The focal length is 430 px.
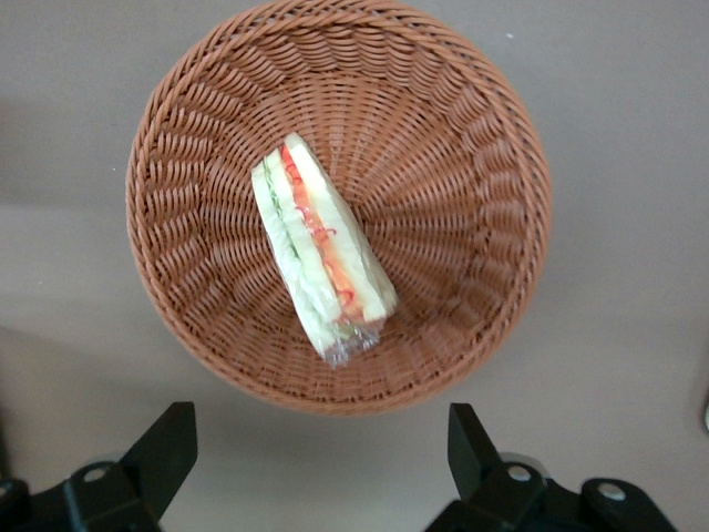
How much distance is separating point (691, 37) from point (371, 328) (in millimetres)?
303

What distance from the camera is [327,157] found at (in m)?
0.32

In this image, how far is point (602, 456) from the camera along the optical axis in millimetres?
408

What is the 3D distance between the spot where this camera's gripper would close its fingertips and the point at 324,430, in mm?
269

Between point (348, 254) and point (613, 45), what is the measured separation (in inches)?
9.63

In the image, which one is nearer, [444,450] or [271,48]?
[271,48]

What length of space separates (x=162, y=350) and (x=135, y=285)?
0.07 m

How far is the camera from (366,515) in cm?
44.2

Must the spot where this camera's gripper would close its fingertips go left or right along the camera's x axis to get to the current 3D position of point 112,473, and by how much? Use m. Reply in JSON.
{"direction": "left", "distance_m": 0.049}

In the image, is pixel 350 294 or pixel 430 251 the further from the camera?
pixel 430 251

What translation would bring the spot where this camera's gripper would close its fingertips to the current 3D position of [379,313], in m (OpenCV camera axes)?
(0.024, -0.029, 0.076)

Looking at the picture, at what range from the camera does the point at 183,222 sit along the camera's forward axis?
1.079 feet

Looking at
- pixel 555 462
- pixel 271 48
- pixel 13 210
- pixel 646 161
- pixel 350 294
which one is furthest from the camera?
pixel 555 462

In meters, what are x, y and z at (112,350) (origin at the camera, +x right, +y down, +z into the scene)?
(-0.226, 0.073, 0.394)

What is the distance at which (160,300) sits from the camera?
31.9 cm

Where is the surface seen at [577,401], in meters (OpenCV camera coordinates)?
(0.202, 0.119, 0.391)

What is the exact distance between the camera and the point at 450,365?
328mm

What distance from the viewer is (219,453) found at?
0.42m

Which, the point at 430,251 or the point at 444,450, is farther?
the point at 444,450

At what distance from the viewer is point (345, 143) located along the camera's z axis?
0.32 metres

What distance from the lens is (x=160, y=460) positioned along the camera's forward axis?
120 millimetres

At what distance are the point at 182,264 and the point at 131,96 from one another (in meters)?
0.13

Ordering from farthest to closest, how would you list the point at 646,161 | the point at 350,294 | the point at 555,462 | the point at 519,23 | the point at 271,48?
1. the point at 555,462
2. the point at 646,161
3. the point at 519,23
4. the point at 271,48
5. the point at 350,294

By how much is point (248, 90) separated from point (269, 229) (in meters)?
0.11

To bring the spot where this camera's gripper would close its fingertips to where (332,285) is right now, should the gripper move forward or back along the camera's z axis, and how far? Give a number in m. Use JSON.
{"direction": "forward", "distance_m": 0.082}

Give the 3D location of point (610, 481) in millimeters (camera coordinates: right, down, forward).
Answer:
(58, 48, 98)

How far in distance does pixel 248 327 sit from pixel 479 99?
0.811 ft
